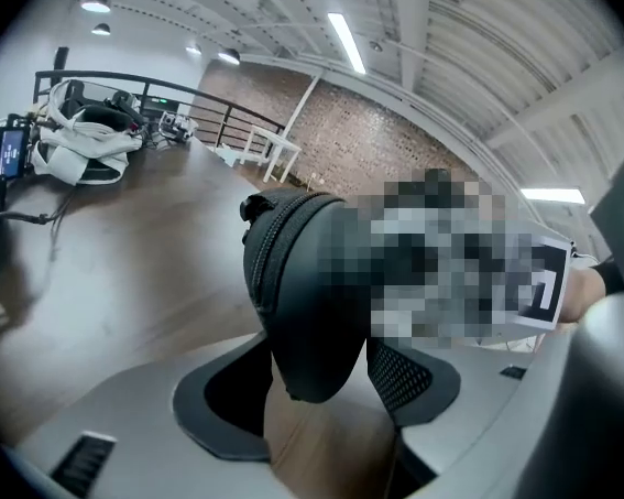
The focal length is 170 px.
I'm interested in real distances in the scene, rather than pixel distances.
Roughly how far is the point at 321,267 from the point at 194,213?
0.35 metres

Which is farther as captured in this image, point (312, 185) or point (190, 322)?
point (312, 185)

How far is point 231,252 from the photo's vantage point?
28.7cm

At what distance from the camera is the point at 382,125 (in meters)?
2.50

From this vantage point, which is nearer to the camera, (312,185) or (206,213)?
(206,213)

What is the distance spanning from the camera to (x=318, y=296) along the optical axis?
0.07 m

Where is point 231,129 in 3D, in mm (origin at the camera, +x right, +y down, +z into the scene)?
(-1548, -2266, 2565)

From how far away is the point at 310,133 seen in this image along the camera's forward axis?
10.115ft

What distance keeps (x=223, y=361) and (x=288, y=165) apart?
128.32 inches

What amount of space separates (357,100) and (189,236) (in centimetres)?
380.5

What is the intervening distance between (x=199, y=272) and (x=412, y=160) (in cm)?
346.3

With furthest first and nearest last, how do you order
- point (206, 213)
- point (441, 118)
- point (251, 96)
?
point (251, 96)
point (441, 118)
point (206, 213)

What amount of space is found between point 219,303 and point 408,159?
3.46 m

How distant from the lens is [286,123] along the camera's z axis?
10.283 feet

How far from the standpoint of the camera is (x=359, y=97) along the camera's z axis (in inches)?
96.65

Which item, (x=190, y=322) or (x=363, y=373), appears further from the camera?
(x=363, y=373)

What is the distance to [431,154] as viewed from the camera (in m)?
2.33

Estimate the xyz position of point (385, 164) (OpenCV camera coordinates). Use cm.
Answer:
(138.0, -159.1, 274.3)

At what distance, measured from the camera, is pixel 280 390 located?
0.540 ft

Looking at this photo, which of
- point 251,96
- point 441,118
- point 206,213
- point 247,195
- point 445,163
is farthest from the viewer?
point 251,96

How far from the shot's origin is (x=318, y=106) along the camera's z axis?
9.185ft

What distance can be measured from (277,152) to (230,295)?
9.322 feet

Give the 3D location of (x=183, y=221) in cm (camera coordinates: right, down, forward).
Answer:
(-24.6, -5.0, 27.1)
